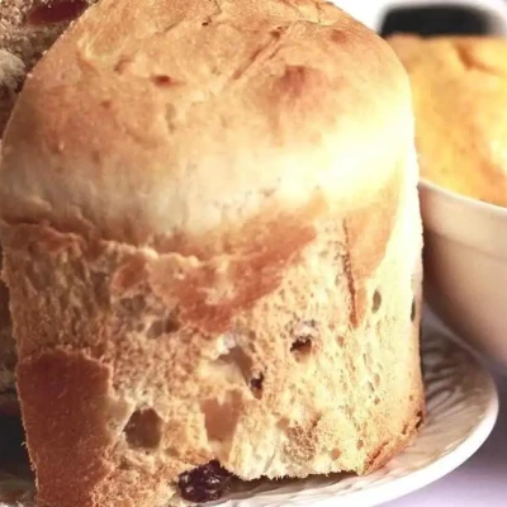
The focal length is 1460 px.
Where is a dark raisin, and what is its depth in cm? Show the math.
Position in the image: (204, 483)
Edge pixels: (180, 491), (231, 474)
Apparent size = sqrt((231 - 180)**2 + (491 - 474)**2) = 54 px
Physical size ~ 1.3 cm
Distance from the camera = focal length * physical size / apparent size = 1460 * 1.3 / 54 = 35.1 cm
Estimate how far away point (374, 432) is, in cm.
36.5
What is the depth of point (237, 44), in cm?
35.1
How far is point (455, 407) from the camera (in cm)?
39.9
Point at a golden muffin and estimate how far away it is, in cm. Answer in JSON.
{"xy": [496, 124], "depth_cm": 43.8}
